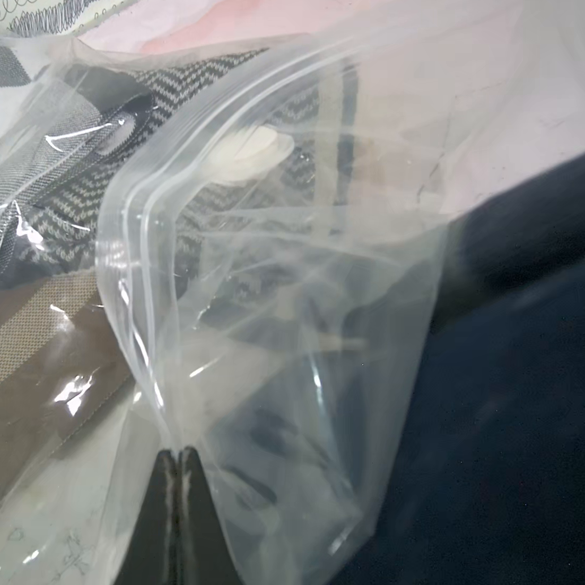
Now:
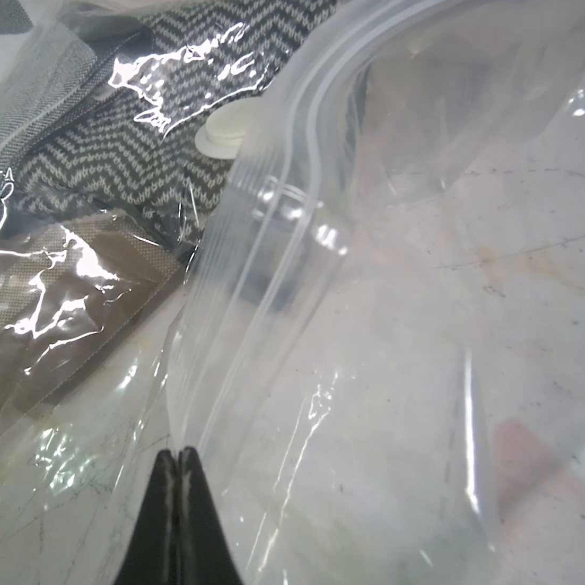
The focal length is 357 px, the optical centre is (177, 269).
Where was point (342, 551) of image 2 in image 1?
out of view
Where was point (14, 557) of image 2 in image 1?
out of view
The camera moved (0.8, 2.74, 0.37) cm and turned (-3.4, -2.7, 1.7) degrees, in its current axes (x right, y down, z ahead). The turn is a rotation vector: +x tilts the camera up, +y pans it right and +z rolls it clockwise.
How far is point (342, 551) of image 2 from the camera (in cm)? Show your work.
Match in image 1: out of view, so can't triangulate
Depth by eye ≈ 17.6 cm
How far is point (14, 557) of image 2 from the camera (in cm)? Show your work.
Match in image 1: out of view, so can't triangulate
Depth by eye ≈ 21.0 cm
